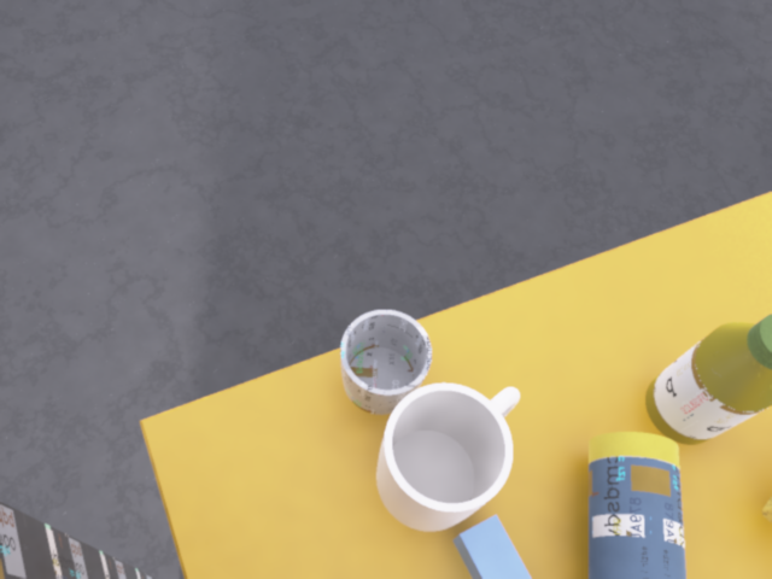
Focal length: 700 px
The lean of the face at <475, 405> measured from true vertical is 2 degrees.
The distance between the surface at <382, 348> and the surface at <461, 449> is 9 centimeters.
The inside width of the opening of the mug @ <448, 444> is 6 centimeters.
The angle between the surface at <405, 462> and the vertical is 90 degrees.
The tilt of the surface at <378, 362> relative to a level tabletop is 0 degrees.
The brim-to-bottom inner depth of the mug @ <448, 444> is 7 centimeters.
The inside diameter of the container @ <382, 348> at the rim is 5 centimeters.
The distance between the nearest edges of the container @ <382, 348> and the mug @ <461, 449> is 1 centimeter.
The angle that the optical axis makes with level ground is 62 degrees.
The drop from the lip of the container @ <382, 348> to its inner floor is 5 centimeters.
